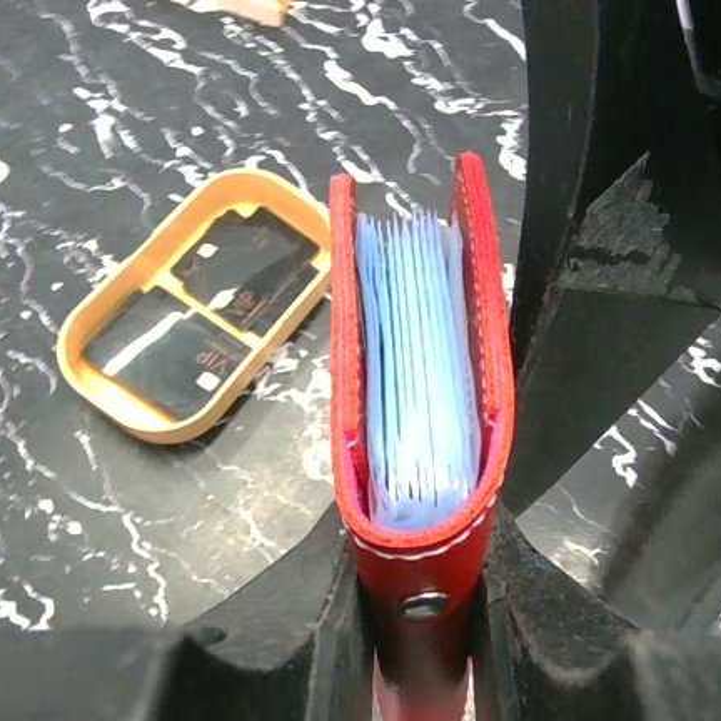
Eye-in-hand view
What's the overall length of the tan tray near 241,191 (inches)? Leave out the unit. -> 7.8
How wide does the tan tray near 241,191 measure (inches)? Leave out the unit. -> 4.4
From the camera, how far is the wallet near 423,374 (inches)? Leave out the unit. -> 3.9
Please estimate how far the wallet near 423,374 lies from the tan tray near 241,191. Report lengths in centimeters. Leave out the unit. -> 44.7
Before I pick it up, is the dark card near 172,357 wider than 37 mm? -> Yes.
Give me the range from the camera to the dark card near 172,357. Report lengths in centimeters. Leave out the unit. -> 45.5
